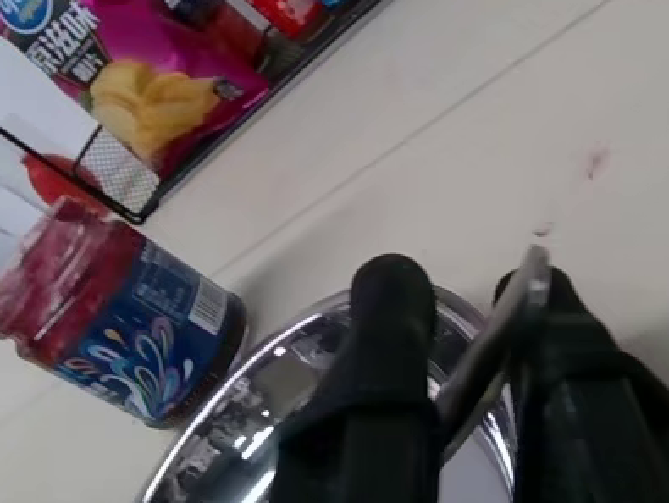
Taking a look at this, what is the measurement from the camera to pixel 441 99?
10.74 inches

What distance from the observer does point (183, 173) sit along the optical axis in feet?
1.785

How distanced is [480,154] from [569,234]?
0.221ft

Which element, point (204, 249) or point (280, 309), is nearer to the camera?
point (280, 309)

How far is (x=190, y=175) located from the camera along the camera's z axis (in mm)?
535

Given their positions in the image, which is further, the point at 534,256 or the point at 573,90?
the point at 573,90

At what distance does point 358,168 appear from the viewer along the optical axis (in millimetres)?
295

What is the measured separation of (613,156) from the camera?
0.168 metres

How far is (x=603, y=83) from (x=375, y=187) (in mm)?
104

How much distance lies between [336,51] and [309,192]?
0.153 metres

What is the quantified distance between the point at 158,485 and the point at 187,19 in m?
0.425

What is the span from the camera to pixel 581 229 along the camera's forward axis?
160 millimetres

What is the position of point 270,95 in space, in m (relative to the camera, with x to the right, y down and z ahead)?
(-0.045, -0.111, 0.479)

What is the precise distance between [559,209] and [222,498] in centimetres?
13.0

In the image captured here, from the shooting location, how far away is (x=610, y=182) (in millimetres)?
163

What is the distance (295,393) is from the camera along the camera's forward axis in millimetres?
194

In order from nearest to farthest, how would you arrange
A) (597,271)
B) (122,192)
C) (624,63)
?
(597,271) → (624,63) → (122,192)

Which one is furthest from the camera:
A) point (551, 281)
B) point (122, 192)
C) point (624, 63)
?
point (122, 192)

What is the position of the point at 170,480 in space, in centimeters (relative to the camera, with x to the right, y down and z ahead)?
(-4.9, 6.9, 20.5)

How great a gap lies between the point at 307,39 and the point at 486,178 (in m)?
0.313

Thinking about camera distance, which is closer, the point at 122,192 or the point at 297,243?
the point at 297,243

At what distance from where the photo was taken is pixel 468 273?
7.39 inches

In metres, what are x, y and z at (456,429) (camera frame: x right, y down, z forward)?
(0.015, 0.021, 0.078)
